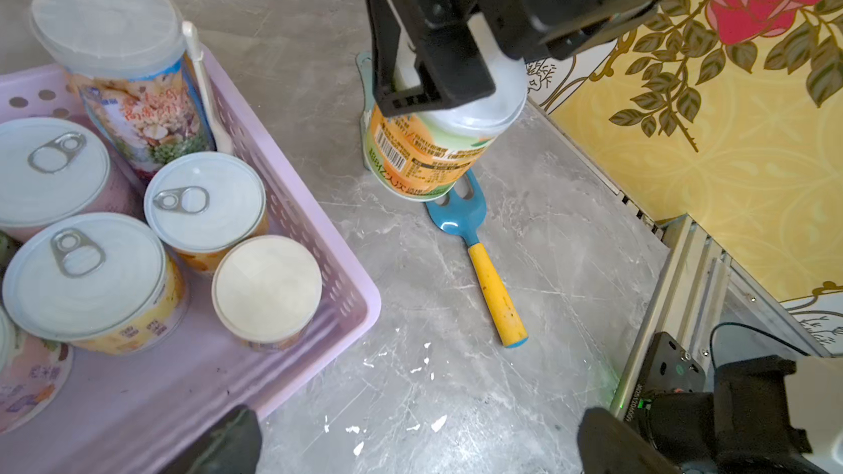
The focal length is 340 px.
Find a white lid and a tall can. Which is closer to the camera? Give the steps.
White lid: pixel (214, 221), depth ≈ 23.8 cm
Tall can: pixel (96, 292), depth ≈ 20.0 cm
Compare the depths: 20.0 < 23.8
Answer: tall can
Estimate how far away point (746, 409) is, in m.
0.26
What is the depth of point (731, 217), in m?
0.48
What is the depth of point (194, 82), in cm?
22.4
